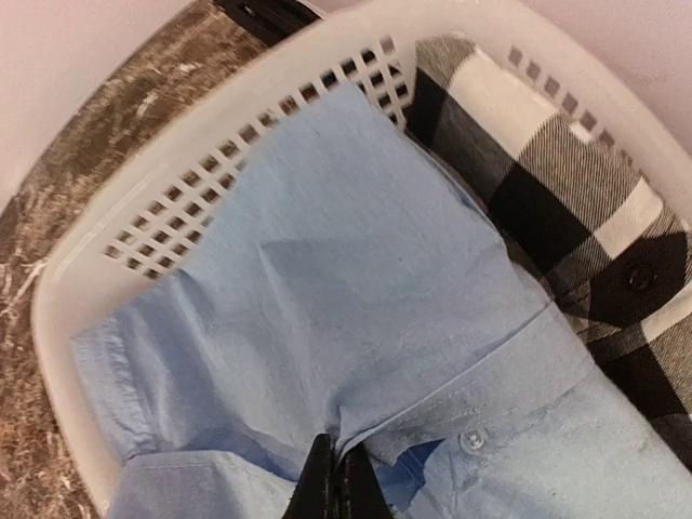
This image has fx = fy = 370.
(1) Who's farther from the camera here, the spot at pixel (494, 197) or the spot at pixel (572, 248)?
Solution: The spot at pixel (494, 197)
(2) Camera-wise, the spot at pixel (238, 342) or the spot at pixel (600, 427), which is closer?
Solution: The spot at pixel (600, 427)
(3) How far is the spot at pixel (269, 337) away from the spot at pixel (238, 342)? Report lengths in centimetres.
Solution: 1.7 cm
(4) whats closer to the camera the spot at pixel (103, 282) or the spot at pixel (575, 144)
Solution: The spot at pixel (575, 144)
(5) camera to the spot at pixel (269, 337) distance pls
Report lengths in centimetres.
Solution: 15.4 cm
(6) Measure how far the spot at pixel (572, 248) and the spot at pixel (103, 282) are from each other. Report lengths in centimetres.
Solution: 20.5 cm
